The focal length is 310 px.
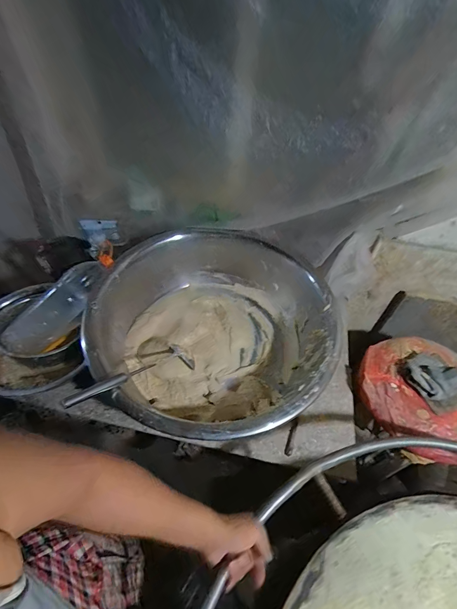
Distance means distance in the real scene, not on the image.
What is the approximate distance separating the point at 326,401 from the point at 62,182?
1019 millimetres

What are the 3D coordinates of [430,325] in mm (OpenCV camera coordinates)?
(651, 69, 994)

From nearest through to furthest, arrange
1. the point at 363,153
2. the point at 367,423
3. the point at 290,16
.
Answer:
the point at 290,16 < the point at 363,153 < the point at 367,423

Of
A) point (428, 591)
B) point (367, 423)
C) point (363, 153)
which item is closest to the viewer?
point (428, 591)

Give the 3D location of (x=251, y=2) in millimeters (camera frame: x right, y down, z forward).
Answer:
(41, -544, 567)

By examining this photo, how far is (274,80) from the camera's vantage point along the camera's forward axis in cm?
66.7

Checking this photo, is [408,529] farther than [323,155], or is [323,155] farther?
[323,155]

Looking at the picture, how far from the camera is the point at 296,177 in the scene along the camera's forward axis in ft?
2.491

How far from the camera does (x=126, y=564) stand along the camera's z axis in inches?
21.95

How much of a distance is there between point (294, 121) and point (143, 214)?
542 mm

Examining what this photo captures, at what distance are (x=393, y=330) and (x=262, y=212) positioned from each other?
0.600 m

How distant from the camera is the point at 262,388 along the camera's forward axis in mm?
780

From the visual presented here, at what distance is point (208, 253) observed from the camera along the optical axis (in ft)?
3.113

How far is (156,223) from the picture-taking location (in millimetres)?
1026

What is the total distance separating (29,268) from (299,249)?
45.33 inches

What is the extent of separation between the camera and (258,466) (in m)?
1.103

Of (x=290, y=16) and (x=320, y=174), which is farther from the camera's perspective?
(x=320, y=174)

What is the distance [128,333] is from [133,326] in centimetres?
2.7

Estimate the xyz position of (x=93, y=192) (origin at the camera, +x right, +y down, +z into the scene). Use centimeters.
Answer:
(-45.8, -37.5, 103.2)

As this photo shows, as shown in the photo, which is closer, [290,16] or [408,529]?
[408,529]

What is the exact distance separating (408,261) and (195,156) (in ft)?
2.203

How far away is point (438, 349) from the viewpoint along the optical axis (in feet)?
2.744

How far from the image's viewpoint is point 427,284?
913 mm
